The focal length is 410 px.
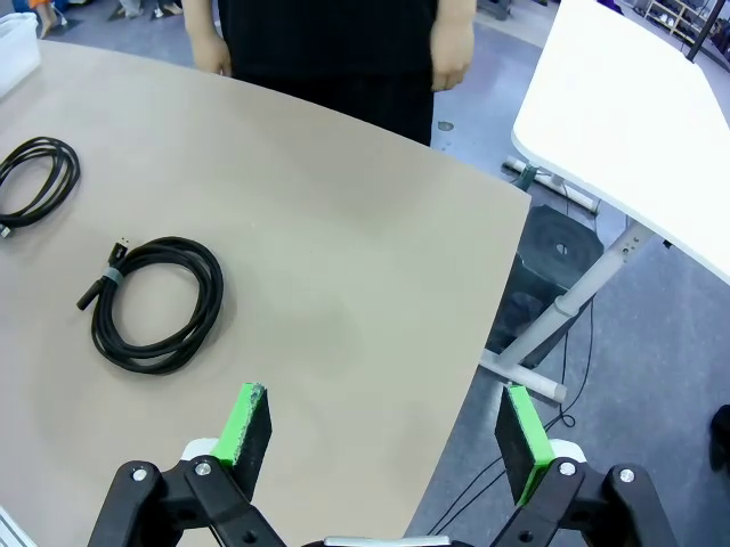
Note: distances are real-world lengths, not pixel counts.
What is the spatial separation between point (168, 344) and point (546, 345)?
44.26 inches

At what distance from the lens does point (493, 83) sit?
86.45 inches

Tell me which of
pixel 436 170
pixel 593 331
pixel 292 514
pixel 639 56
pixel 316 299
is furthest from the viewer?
pixel 593 331

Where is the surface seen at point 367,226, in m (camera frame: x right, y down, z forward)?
(0.002, -0.059, 0.422)

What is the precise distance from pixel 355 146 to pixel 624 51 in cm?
95.1

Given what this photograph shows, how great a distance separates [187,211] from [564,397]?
1.260 metres

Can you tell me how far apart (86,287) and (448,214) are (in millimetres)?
395

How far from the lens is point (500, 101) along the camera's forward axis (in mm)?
2100

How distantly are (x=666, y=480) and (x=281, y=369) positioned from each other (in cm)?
161.2

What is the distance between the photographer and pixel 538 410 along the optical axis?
1239 mm

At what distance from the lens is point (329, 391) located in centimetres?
33.3

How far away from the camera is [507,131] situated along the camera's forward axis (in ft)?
6.417

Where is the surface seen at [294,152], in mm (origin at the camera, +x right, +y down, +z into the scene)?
(-84, -156, 466)

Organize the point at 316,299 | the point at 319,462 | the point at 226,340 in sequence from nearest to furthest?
1. the point at 319,462
2. the point at 226,340
3. the point at 316,299

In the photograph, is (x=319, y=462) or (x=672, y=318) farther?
(x=672, y=318)

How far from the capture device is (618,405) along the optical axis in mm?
1268

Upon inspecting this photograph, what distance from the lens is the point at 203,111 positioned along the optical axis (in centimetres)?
49.4

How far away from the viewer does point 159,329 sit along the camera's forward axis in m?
0.340

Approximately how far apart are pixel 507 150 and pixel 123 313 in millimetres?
1915

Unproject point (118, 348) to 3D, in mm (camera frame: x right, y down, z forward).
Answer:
(-215, 57, 309)

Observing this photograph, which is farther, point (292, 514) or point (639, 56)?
point (639, 56)

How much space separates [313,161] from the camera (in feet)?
1.514

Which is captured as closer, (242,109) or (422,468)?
(422,468)
